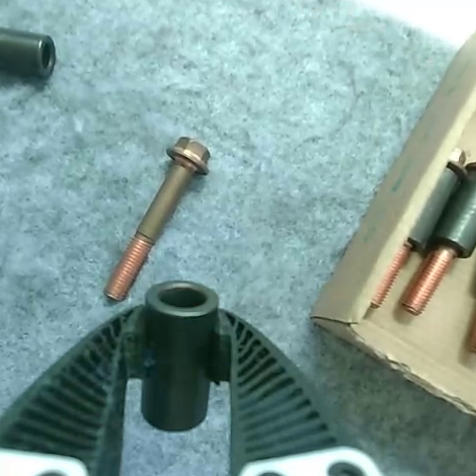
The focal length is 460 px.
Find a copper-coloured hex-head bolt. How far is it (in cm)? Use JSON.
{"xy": [189, 156], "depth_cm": 19.2}
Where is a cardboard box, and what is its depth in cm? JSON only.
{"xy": [469, 113], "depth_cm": 15.8}
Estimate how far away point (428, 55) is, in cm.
21.8
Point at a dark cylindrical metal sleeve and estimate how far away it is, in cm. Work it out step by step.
Pixel: (14, 52)
Edge pixels: (5, 71), (12, 29)
Apparent size = √((12 − 5)² + (71 − 29)²) = 43 px
Physical size ≈ 1.8 cm
Depth = focal length × physical size / apparent size = 460 × 1.8 / 43 = 19.3 cm
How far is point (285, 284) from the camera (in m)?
0.199
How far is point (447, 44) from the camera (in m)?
0.219
